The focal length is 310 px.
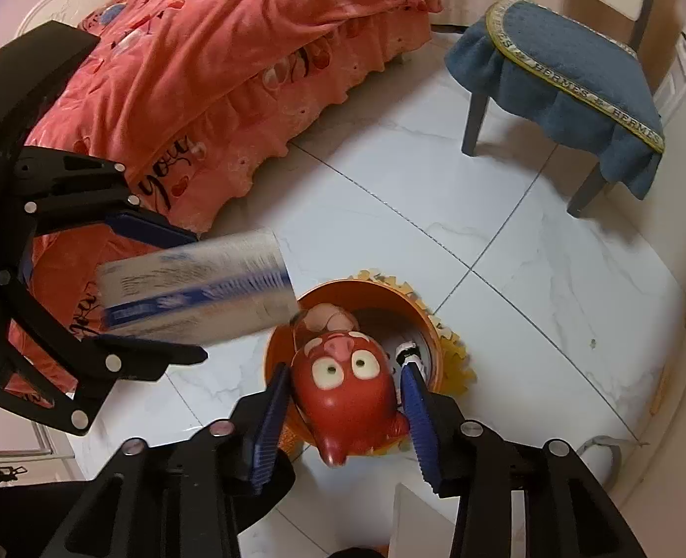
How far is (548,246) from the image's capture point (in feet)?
2.17

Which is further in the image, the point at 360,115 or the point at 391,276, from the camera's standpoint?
the point at 360,115

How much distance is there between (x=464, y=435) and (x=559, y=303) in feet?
2.44

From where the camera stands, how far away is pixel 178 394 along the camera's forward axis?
2.427 feet

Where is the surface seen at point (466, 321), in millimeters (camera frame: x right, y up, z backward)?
(280, -94, -648)

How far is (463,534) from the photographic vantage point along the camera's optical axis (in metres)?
0.04

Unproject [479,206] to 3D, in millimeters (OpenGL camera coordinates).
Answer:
(353, 191, -724)

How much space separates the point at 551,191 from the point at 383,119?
0.55 m

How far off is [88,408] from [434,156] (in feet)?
2.91

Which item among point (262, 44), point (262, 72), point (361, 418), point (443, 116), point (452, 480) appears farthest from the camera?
point (443, 116)

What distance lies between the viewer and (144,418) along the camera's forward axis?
74.0 cm

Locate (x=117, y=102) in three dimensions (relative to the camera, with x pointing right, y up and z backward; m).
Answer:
(-0.413, 0.334, -0.379)

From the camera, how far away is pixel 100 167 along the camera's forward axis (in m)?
0.12

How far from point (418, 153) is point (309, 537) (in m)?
1.07

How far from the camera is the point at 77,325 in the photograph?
56.9 cm

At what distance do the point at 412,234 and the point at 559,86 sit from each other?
19.47 inches

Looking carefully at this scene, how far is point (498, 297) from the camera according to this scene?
650 mm

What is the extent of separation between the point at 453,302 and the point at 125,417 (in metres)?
1.07

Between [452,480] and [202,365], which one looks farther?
[202,365]

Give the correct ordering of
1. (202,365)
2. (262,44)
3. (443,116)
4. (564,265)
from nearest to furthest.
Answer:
(262,44)
(564,265)
(202,365)
(443,116)

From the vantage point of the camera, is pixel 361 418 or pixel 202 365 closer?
pixel 361 418

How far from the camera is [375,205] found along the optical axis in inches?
30.42

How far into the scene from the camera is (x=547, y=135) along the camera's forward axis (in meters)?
0.50
